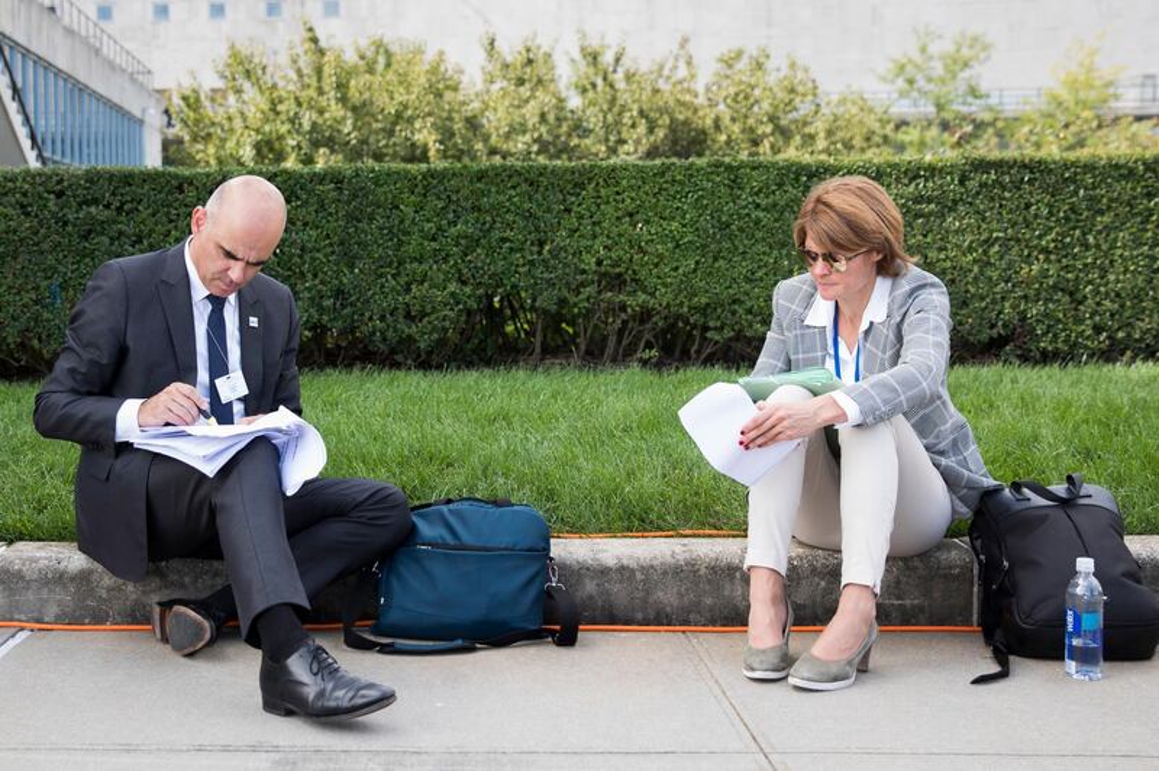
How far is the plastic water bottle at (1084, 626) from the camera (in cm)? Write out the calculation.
Endpoints: (1085, 557), (1084, 680)
Actual size ~ 36.1 cm
Size in pixels = sqrt((1085 - 1084)**2 + (680 - 557)**2) = 123 px
Focal length ~ 1210 px
Distance = focal length * actual size / size in pixels = 1210 * 36.1 / 123 = 355.1 cm
